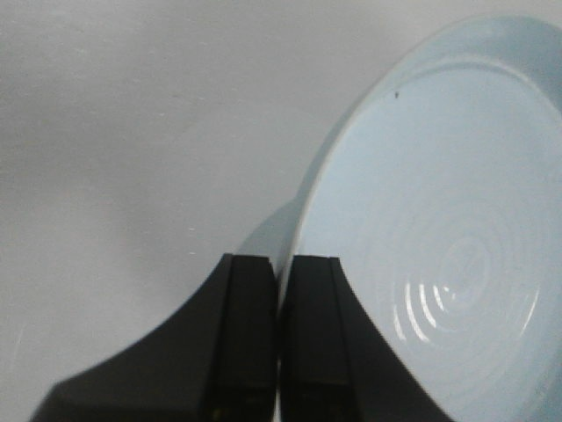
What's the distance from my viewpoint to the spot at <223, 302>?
Roughly 90 mm from the viewpoint.

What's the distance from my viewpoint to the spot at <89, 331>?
Roughly 173 mm from the viewpoint.

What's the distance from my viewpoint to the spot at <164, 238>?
Roughly 186 mm from the viewpoint.

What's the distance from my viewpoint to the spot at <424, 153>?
Roughly 147 mm from the viewpoint.

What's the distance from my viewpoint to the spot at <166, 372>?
Roughly 68 mm from the viewpoint.

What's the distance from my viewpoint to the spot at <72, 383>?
Roughly 65 mm from the viewpoint.

